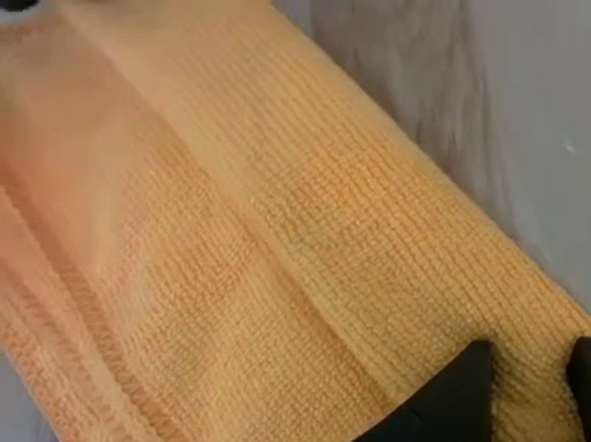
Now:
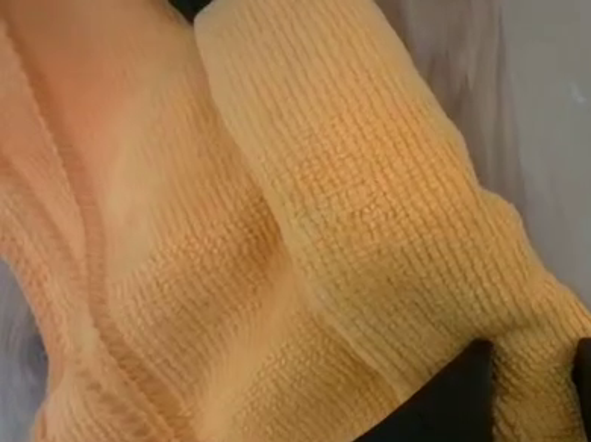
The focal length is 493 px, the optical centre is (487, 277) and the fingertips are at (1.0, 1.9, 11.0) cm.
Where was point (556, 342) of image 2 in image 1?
[557, 346]
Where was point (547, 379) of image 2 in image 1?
[553, 385]
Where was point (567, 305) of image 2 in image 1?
[563, 306]
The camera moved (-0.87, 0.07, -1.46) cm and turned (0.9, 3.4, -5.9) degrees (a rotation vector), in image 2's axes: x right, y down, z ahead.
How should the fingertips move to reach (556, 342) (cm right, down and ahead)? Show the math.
In image 1: (557, 346)
Lens distortion: small
Corrected for the turn = (557, 346) rotated by (-0.9, -3.4, 5.9) degrees = (520, 359)
Disparity in x = 520 − 556 = -36 px
Pixels from centre = 520 − 487 = 33 px
Depth = (focal length × move right − pixels from centre × move ahead) ÷ disparity = (493 × (-0.87) − 33 × (-1.46)) ÷ (-36) = (-428.91 − (-48.18)) ÷ (-36) = -380.73 ÷ (-36) = 10.6 cm
Right of the camera = (x − centre x) × depth ÷ focal length = (556 − 487) × 10.6 ÷ 493 = 1.5 cm
Down from the camera = (y − centre y) × depth ÷ focal length = (342 − 277) × 10.6 ÷ 493 = 1.4 cm
From the fingertips = (right, down, depth) − fingertips = (1.5, 1.4, 10.6) − (1.0, 1.9, 11.0) = (0.5, -0.5, -0.4) cm
Would closing now pinch that exact spot? yes
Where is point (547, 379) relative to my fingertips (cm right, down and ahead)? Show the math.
In image 1: (553, 385)
Lens distortion: small
Corrected for the turn = (553, 385) rotated by (-0.9, -3.4, 5.9) degrees = (512, 397)
Disparity in x = 512 − 547 = -35 px
Pixels from centre = 512 − 487 = 25 px
Depth = (focal length × move right − pixels from centre × move ahead) ÷ disparity = (493 × (-0.87) − 25 × (-1.46)) ÷ (-35) = (-428.91 − (-36.5)) ÷ (-35) = -392.41 ÷ (-35) = 11.2 cm
Right of the camera = (x − centre x) × depth ÷ focal length = (547 − 487) × 11.2 ÷ 493 = 1.4 cm
Down from the camera = (y − centre y) × depth ÷ focal length = (379 − 277) × 11.2 ÷ 493 = 2.3 cm
From the fingertips = (right, down, depth) − fingertips = (1.4, 2.3, 11.2) − (1.0, 1.9, 11.0) = (0.4, 0.4, 0.2) cm
Would closing now pinch that exact spot? yes
